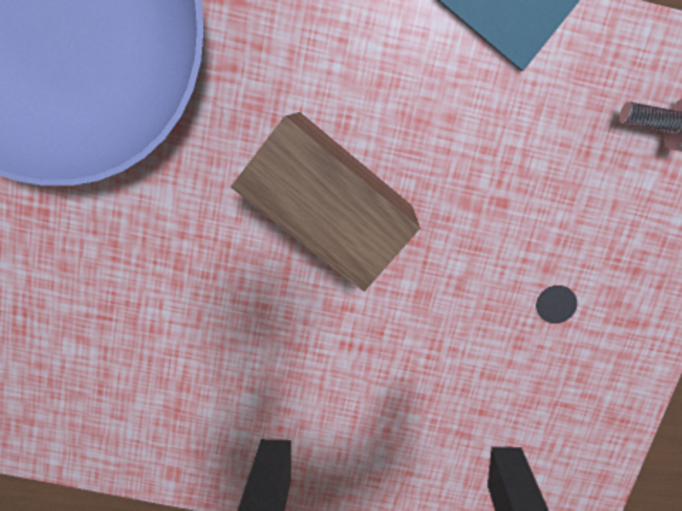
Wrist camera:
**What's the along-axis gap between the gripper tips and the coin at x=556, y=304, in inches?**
About 6.2 inches.

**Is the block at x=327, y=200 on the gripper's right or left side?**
Going by the photo, left.

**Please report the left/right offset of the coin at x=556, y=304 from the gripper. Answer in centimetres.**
About 10.6 centimetres right, I think.

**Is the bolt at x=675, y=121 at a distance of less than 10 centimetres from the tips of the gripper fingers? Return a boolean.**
false

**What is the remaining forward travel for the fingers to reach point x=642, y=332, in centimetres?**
It's 16.0 centimetres.

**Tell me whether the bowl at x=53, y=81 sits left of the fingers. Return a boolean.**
true

